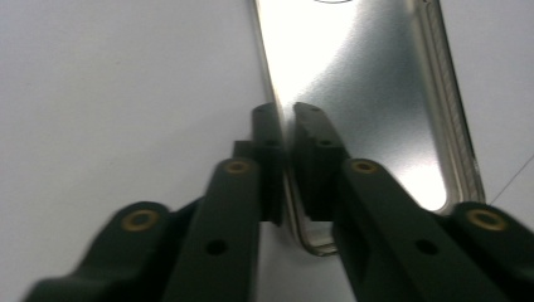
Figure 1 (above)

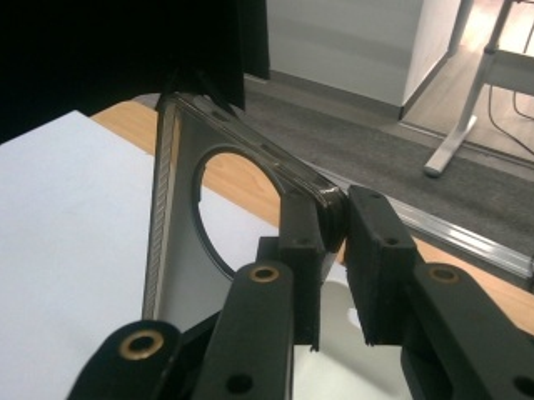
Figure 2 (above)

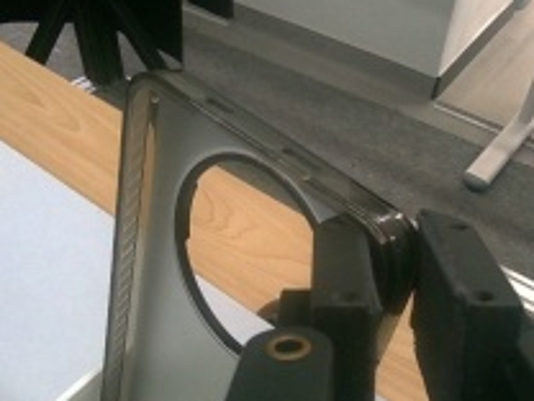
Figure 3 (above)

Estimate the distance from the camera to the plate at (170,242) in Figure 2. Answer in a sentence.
From the lens, the plate at (170,242) in Figure 2 is about 0.160 m away.
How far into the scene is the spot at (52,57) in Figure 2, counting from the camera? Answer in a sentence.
The z-distance from the camera to the spot at (52,57) in Figure 2 is 1.144 m.
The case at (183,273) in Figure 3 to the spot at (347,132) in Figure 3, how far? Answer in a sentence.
In the real scene, the case at (183,273) in Figure 3 and the spot at (347,132) in Figure 3 are separated by 1.458 m, point to point.
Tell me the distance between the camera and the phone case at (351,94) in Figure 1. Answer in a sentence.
The phone case at (351,94) in Figure 1 is at a depth of 0.116 m.
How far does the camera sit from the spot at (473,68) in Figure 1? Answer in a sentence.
Relative to the camera, the spot at (473,68) in Figure 1 sits at a depth of 0.126 m.
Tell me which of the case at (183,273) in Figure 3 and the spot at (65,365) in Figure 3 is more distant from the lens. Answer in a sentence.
Out of the case at (183,273) in Figure 3 and the spot at (65,365) in Figure 3, the one further from the camera is the spot at (65,365) in Figure 3.
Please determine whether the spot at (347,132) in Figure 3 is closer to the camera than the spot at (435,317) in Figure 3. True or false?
False
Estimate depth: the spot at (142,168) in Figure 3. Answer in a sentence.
From where the picture was taken, the spot at (142,168) in Figure 3 is about 0.137 m away.
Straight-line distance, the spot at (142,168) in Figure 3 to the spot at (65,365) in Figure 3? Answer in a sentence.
The distance of the spot at (142,168) in Figure 3 from the spot at (65,365) in Figure 3 is about 0.205 m.
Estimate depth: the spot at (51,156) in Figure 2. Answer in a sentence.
The spot at (51,156) in Figure 2 sits 0.557 m from the camera.
